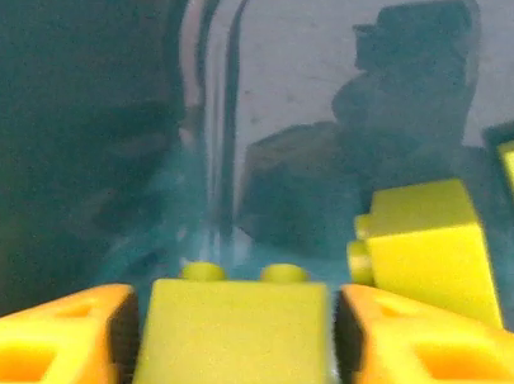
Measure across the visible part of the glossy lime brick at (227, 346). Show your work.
Actual size ≈ 3.2 cm
Edge pixels: (141, 346), (333, 346)
Size in pixels = 333 - 141 = 192 px
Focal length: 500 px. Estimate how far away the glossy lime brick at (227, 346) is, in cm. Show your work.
Distance from the camera = focal length × actual size / size in pixels = 500 × 3.2 / 192 = 8.3 cm
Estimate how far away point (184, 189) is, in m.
0.130
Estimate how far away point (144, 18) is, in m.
0.109
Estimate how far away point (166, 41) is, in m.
0.119
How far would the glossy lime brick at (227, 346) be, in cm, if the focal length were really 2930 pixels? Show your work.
Distance from the camera = focal length × actual size / size in pixels = 2930 × 3.2 / 192 = 48.8 cm
